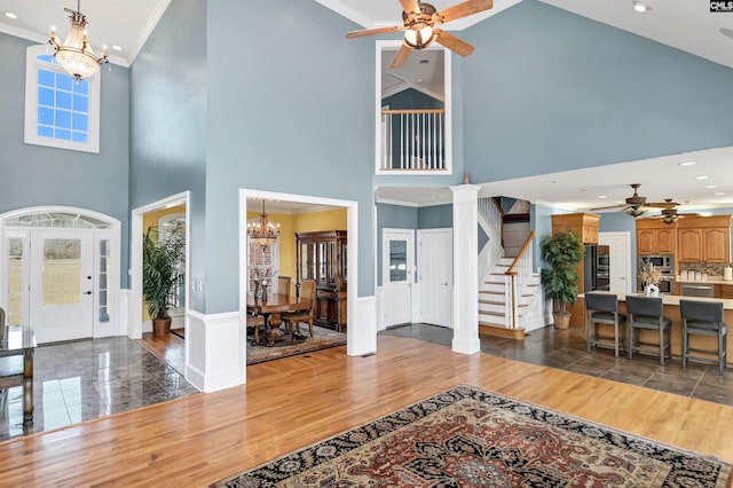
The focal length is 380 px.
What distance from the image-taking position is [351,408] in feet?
12.5

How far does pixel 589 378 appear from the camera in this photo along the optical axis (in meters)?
4.68

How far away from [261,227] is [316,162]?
2507 millimetres

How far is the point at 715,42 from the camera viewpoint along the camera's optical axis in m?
3.32

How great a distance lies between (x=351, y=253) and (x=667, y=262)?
8.07 metres

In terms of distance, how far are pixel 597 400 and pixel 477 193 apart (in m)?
3.16

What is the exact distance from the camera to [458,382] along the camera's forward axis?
4.57 metres

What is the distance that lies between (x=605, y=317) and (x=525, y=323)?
1749mm

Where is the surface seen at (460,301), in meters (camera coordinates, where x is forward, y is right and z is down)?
(5.94, 1.47, 0.90)

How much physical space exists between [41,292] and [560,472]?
783cm

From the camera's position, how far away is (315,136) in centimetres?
529

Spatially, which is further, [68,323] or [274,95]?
[68,323]

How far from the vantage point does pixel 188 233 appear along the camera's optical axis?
4.70 metres

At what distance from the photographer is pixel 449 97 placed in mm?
6047

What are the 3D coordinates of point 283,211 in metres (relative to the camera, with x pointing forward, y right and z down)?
(9.30, -2.02, -0.79)

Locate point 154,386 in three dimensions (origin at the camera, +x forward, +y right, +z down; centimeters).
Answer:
(445, -247, 166)

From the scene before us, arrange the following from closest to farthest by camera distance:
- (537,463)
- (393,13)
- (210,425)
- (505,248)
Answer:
(537,463)
(210,425)
(393,13)
(505,248)

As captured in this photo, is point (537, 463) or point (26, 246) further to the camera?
point (26, 246)

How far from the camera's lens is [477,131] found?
591 centimetres

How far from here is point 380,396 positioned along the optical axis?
4094 mm

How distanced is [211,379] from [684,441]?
4.48m

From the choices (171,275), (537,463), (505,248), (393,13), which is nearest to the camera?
(537,463)
